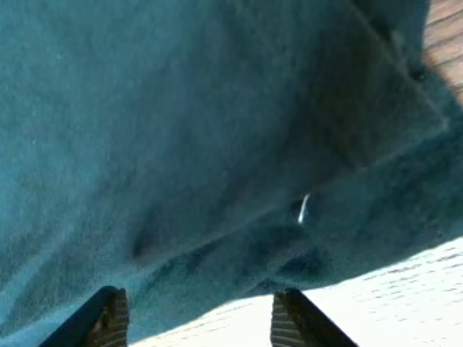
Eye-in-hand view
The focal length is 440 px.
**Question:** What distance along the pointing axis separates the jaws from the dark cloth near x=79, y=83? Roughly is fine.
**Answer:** 5 cm

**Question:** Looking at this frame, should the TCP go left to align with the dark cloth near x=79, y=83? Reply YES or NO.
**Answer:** YES

